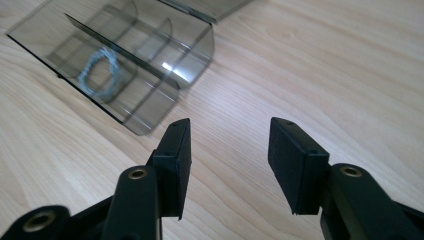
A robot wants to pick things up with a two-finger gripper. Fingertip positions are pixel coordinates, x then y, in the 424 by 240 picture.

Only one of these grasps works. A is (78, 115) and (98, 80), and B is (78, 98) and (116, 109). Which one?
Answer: A

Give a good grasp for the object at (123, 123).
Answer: [[87, 124], [106, 83]]

